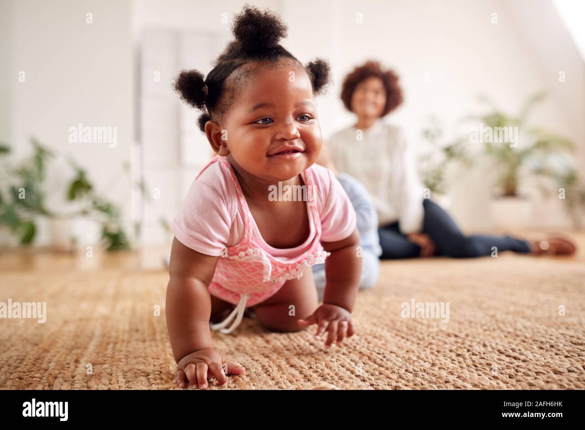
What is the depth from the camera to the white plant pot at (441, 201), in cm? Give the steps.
Edge pixels: (431, 193), (450, 207)
True size parallel to the image plane ≈ 17.1 cm
Apparent size = √((450 - 431)² + (207 - 193)²) = 24 px
Focal length ≈ 500 px
Depth = focal length · true size / apparent size = 500 · 17.1 / 24 = 356.2 cm
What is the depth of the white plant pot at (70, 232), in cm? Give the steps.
Edge pixels: (48, 234), (99, 234)
True size parallel to the image plane ≈ 33.4 cm
Apparent size = 99 - 48 = 51 px
Depth = focal length · true size / apparent size = 500 · 33.4 / 51 = 327.5 cm
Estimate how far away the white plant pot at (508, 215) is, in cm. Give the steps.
Edge pixels: (490, 211), (532, 211)
True size parallel to the image plane ≈ 33.5 cm
Apparent size = 532 - 490 = 42 px
Depth = focal length · true size / apparent size = 500 · 33.5 / 42 = 398.8 cm
